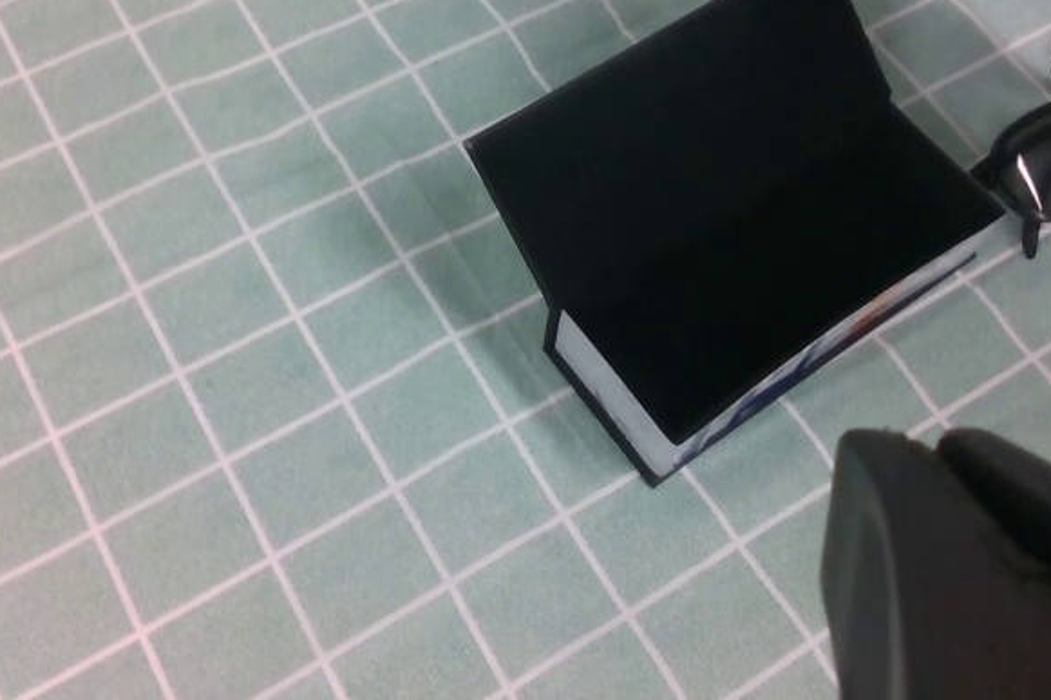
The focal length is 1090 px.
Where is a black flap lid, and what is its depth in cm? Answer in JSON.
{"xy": [697, 122], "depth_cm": 40.1}
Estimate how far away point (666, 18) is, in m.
0.493
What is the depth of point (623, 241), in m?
0.392
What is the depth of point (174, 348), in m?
0.411
